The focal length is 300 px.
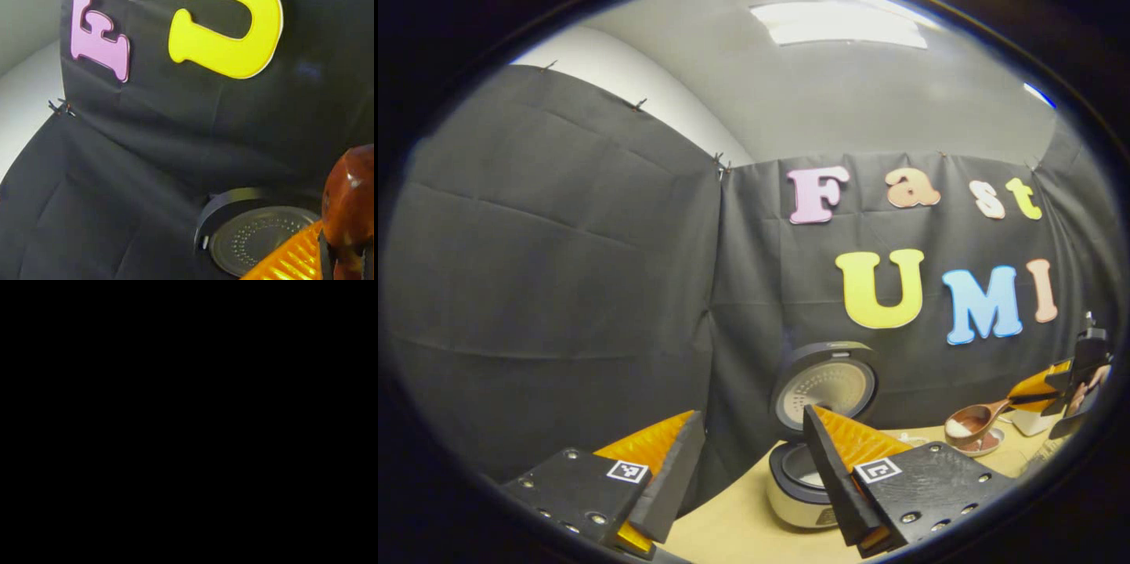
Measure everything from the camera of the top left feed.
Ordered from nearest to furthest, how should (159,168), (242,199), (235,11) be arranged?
(242,199)
(235,11)
(159,168)

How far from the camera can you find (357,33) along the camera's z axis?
0.523 meters

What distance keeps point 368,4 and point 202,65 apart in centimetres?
47.2

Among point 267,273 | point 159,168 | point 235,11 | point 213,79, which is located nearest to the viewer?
point 267,273

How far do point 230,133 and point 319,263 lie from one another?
0.833 metres

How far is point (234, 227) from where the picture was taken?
1.358ft

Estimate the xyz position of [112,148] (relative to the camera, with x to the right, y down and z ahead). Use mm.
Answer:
(-359, 55, 1343)

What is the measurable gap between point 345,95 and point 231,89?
12.31 inches

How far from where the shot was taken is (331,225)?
0.092 metres

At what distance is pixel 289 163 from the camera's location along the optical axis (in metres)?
0.882

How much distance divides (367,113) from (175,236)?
0.966 metres

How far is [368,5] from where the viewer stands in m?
0.467

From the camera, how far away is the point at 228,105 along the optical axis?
84.6 centimetres

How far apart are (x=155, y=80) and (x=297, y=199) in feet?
2.259

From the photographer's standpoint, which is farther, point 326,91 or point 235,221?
point 326,91

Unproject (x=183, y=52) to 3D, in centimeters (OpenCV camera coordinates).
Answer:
(-2.1, -26.6, 80.3)

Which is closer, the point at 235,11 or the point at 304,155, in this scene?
the point at 235,11

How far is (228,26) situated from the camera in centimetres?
69.4

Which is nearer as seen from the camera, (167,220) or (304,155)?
(304,155)

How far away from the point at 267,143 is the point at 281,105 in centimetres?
16.3

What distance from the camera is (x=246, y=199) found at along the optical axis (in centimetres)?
38.0

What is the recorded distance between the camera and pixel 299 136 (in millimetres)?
793

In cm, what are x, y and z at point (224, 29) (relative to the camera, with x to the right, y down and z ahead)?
(7.8, -31.3, 70.7)
